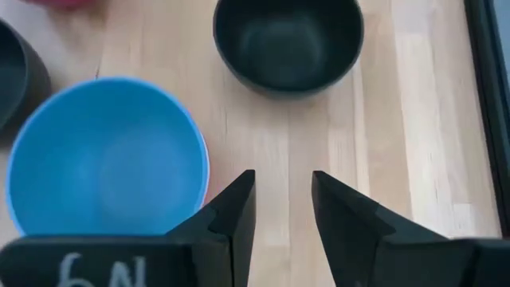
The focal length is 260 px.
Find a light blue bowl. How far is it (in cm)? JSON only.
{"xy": [108, 167], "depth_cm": 26.9}
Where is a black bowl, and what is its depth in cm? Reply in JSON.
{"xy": [289, 41], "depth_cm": 31.8}
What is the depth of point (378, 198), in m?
0.297
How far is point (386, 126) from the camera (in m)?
0.314
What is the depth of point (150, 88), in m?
0.203
